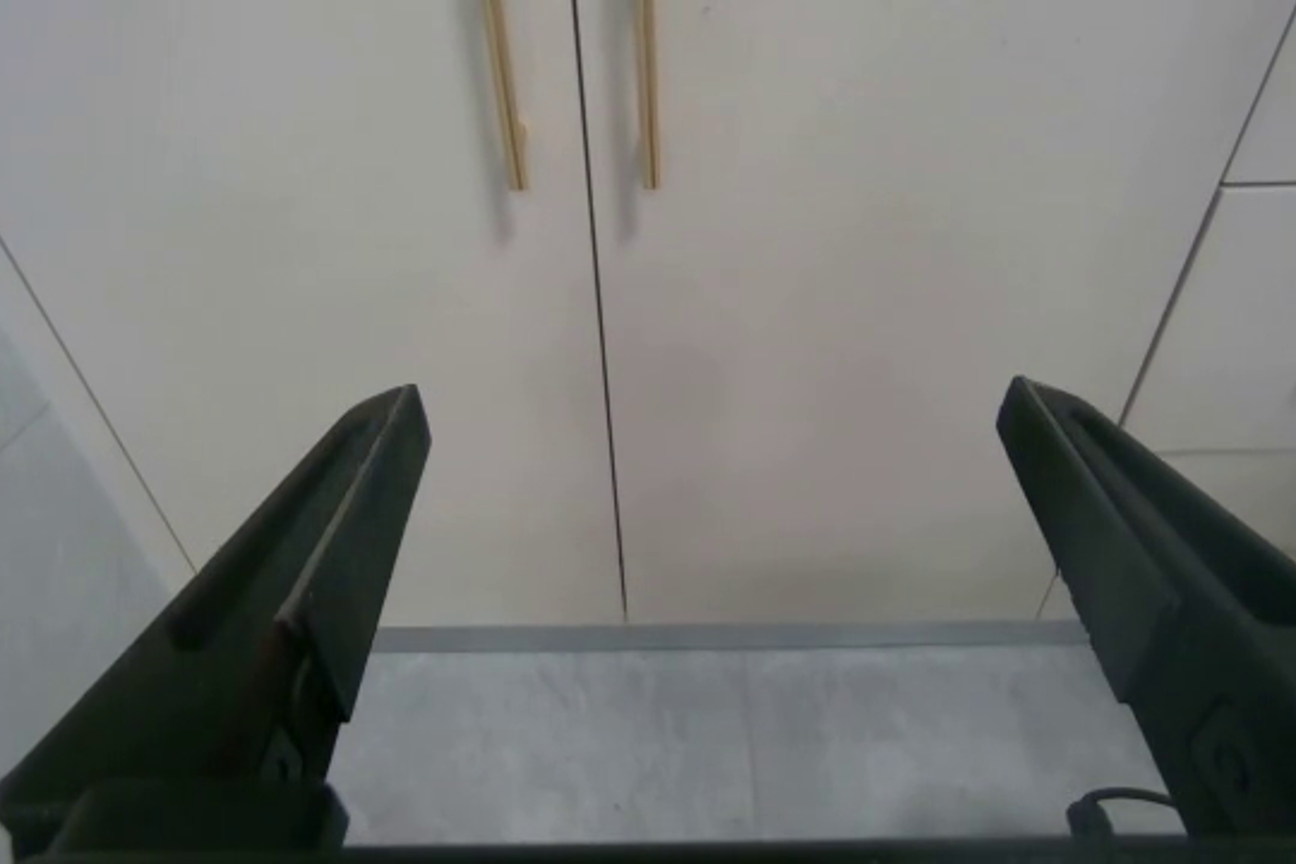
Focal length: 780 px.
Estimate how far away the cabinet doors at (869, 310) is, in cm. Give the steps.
Actual span: about 37.7 cm
Endpoints: (610, 310), (1157, 310)
Span in the image = 1157 - 610 = 547 px
Distance from the camera = focal length * actual span / span in the image = 780 * 37.7 / 547 = 53.8 cm
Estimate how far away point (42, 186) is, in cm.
47.1
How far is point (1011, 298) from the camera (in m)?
0.526
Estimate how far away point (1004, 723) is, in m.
0.765
